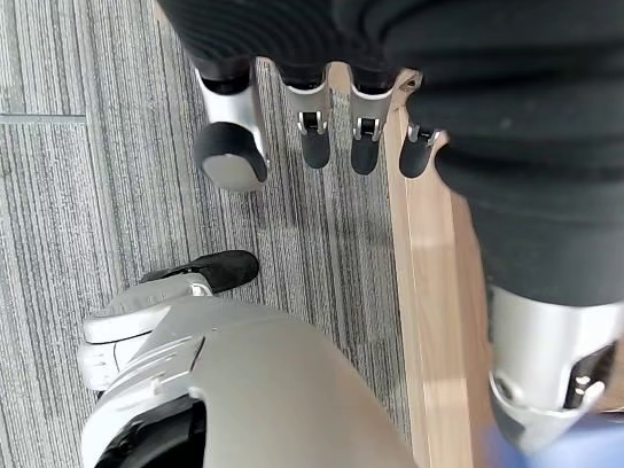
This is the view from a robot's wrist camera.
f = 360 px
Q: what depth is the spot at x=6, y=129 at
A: The spot at x=6, y=129 sits about 55.6 centimetres away.
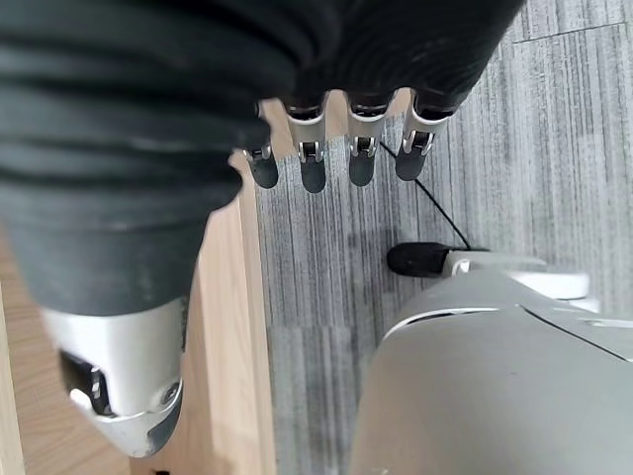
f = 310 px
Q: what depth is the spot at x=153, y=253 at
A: The spot at x=153, y=253 sits about 5.1 centimetres away.
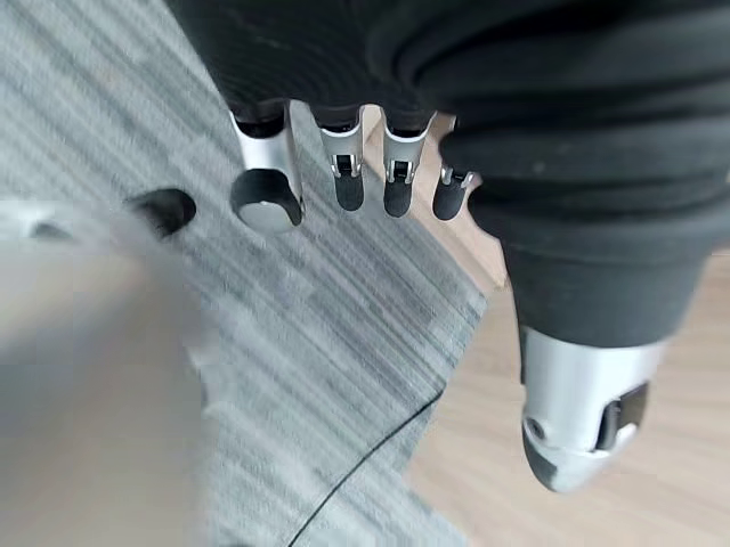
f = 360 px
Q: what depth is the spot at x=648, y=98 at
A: The spot at x=648, y=98 sits about 4.4 centimetres away.
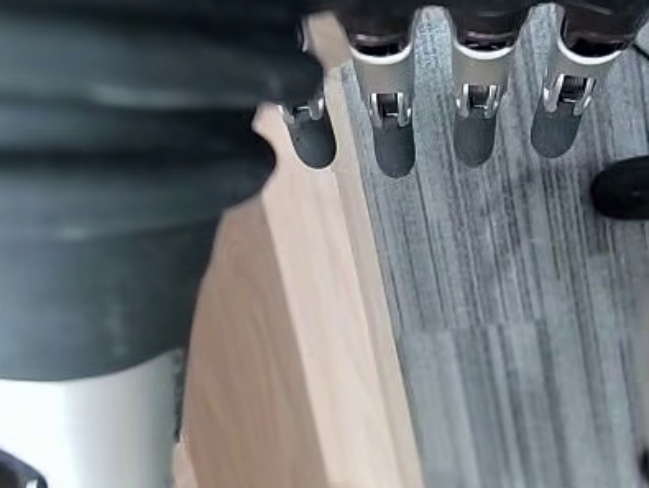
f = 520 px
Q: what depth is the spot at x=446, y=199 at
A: The spot at x=446, y=199 sits about 63.8 centimetres away.
